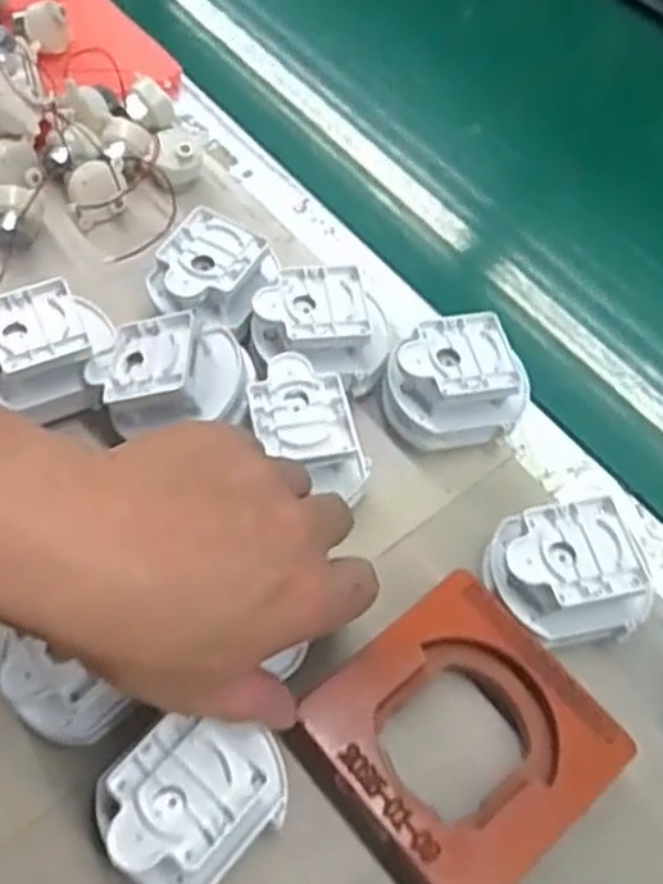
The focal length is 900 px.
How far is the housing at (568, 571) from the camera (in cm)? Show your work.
Edges: (482, 571), (651, 571)
True size ≈ 7.5 cm
Size in pixels = 651 − 482 = 169 px
Depth = focal length × true size / size in pixels = 900 × 7.5 / 169 = 39.9 cm
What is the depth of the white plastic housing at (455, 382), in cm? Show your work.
Edges: (381, 385), (529, 385)
True size ≈ 7.3 cm
Size in pixels = 529 − 381 = 148 px
Depth = focal length × true size / size in pixels = 900 × 7.3 / 148 = 44.4 cm
